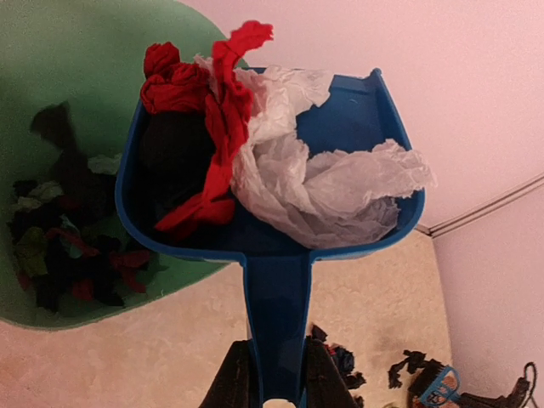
> How much distance separates the camera from the spot at (122, 107), in inches? Number only.
10.7
> The spot at (243, 357) is it farther from camera than the spot at (171, 384)?
nope
> What distance is the spot at (36, 207) from the camera at, in inches? Number only.
10.7
> Depth check: is the spot at (441, 235) in front of the spot at (477, 193) from the camera's point of view?
nope
> In this picture, how far from the camera is the spot at (218, 365), in inches? Number only.
13.9
